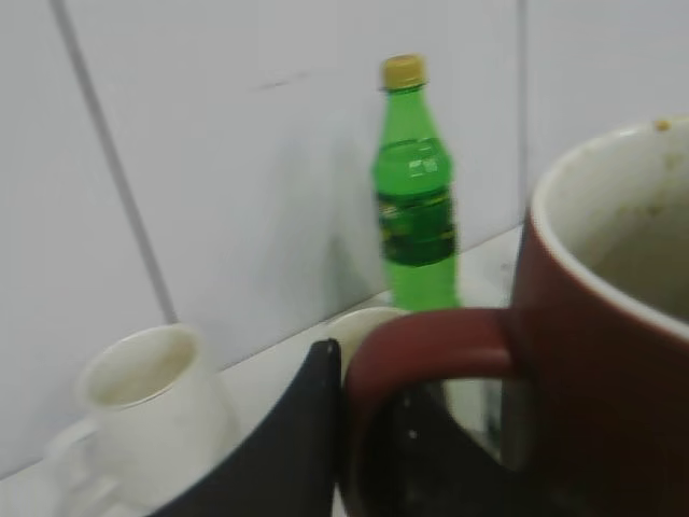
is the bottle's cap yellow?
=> yes, it's yellow
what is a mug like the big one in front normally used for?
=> it's used for drinking things like coffee or tea.
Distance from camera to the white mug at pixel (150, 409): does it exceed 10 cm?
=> Yep.
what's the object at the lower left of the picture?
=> it's a white mug with a handle.
